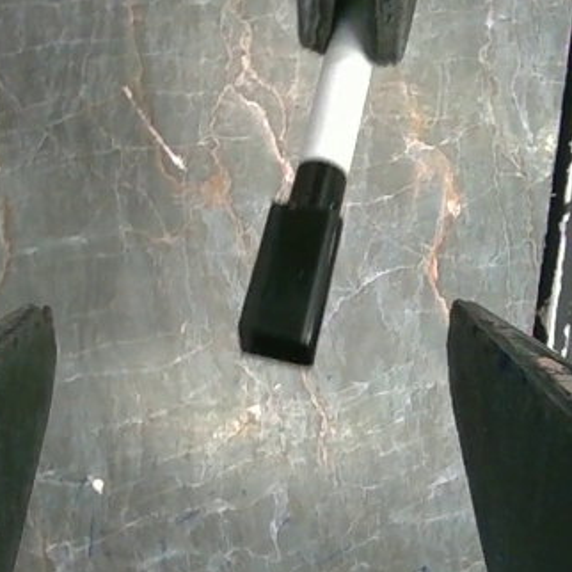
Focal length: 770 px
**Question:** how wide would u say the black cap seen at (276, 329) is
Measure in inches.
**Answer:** 0.5in

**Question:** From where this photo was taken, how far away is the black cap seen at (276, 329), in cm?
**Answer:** 11.4cm

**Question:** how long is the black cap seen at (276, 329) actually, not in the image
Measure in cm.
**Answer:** 3.3cm

